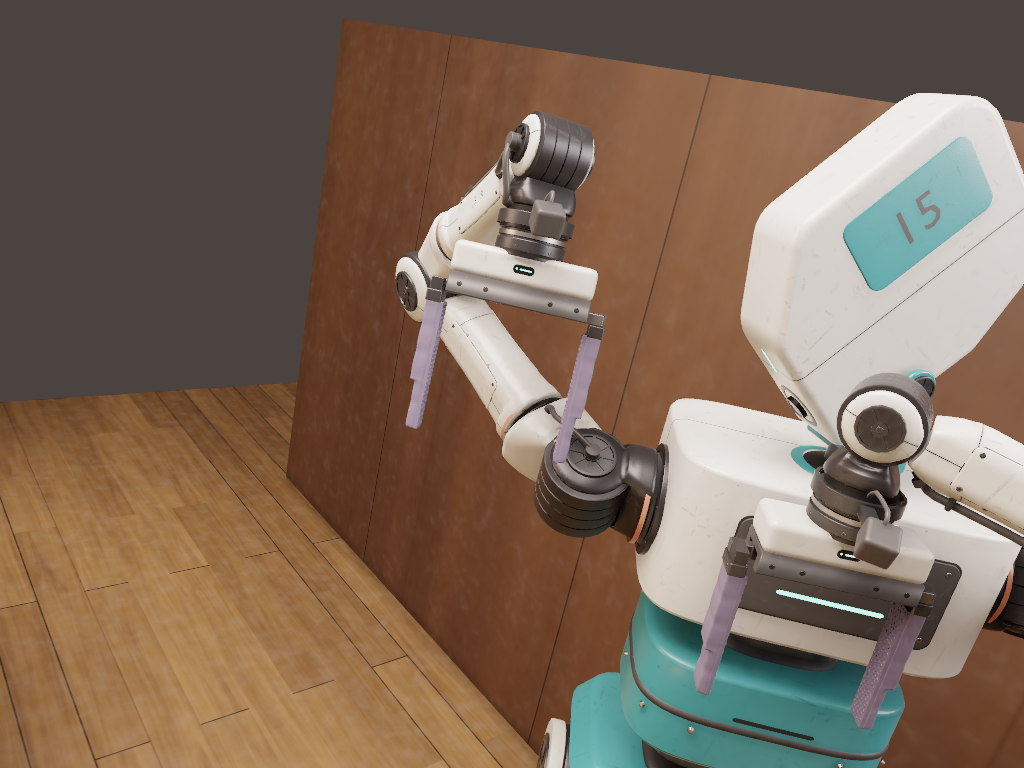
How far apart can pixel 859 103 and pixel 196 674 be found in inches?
80.29

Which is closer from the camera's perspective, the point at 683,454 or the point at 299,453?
the point at 683,454

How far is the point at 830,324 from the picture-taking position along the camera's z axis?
67.3 cm

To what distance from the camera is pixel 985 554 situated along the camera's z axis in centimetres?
71.7

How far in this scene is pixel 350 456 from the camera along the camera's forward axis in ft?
9.10

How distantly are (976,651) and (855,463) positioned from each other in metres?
0.89

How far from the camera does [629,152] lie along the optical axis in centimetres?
173.6

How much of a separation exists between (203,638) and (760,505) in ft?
6.63

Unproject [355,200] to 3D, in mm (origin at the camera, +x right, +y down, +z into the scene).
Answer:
(-515, -604, 2636)

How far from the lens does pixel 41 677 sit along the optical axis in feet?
6.59

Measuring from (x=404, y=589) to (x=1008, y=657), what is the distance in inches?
68.75

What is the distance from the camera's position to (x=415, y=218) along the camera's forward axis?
237.7 cm

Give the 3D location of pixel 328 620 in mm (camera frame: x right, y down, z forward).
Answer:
(-557, 718, 2435)

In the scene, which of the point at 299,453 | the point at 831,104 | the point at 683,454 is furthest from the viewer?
the point at 299,453

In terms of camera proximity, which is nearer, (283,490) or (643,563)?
(643,563)

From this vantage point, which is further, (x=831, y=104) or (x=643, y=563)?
(x=831, y=104)

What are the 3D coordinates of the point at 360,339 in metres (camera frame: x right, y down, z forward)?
(-0.505, -0.148, 2.670)

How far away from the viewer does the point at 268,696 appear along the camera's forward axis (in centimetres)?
210.4

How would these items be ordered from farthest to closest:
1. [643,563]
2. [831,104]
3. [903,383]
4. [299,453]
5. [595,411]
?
[299,453], [595,411], [831,104], [643,563], [903,383]

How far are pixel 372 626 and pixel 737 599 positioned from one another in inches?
77.98

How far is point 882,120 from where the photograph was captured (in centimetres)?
67.4

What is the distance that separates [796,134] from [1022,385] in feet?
1.87

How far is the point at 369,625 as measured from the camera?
2452mm
